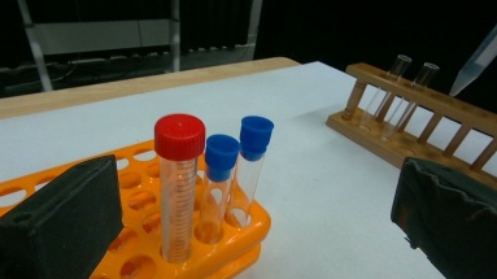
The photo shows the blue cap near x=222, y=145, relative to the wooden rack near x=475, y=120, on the left.
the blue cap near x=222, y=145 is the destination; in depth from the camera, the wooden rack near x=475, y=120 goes closer
